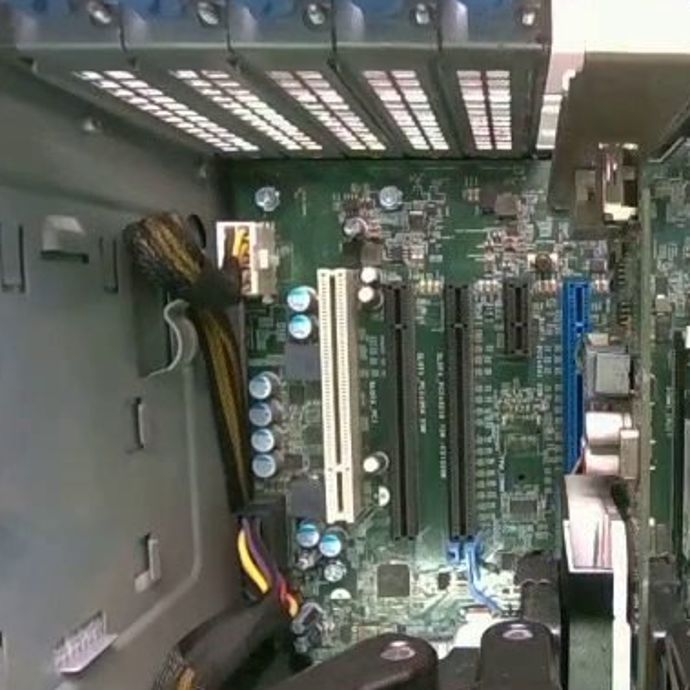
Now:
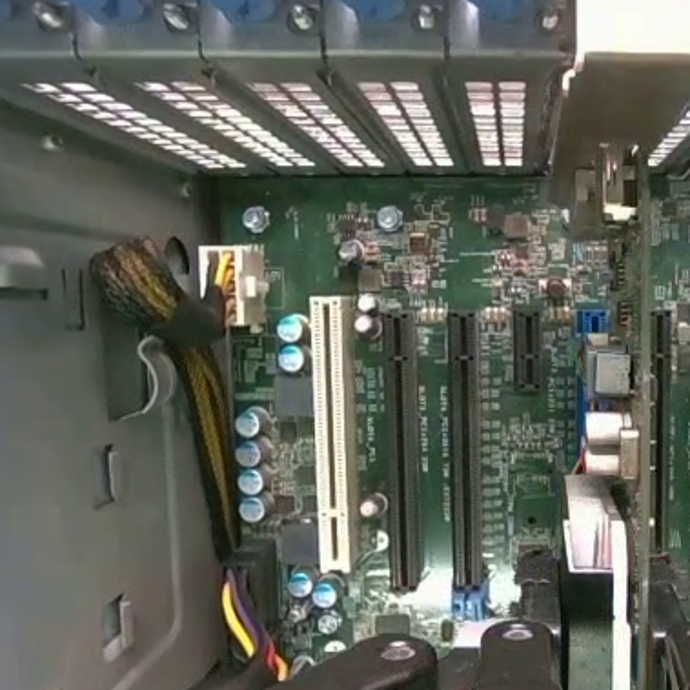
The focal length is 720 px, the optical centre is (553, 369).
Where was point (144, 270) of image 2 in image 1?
[172, 238]
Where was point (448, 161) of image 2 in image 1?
[444, 144]
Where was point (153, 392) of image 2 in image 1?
[177, 351]
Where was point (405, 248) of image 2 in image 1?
[404, 225]
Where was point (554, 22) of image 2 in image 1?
[532, 19]
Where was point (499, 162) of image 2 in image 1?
[490, 146]
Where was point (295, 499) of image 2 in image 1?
[303, 458]
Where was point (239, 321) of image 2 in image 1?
[253, 290]
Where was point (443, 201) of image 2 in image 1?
[439, 182]
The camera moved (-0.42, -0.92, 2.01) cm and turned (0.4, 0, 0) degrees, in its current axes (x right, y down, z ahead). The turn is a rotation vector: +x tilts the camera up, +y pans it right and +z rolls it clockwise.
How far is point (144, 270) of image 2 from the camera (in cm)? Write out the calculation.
Same point in image 1: (172, 238)
Lens distortion: small
Without the rotation = (172, 238) rotated by (-0.4, 0, 0) degrees = (172, 243)
Shift in x = 172 - 144 = 28 px
Pixels from centre = 172 - 553 = -381 px
Depth = (focal length × move right - pixels from centre × move ahead) / shift = (720 × (-0.42) - (-381) × 2.01) / 28 = (-302.4 - (-765.81)) / 28 = 463.41 / 28 = 16.6 cm
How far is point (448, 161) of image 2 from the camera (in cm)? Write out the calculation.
Same point in image 1: (444, 144)
Lens distortion: small
Without the rotation = (444, 144) rotated by (-0.4, 0, 0) degrees = (444, 150)
Shift in y = 150 - 161 = -11 px
Pixels from centre = 150 - 369 = -219 px
Depth = (focal length × move down - pixels from centre × move ahead) / shift = (720 × (-0.92) - (-219) × 2.01) / (-11) = (-662.4 - (-440.19)) / (-11) = -222.21 / (-11) = 20.2 cm
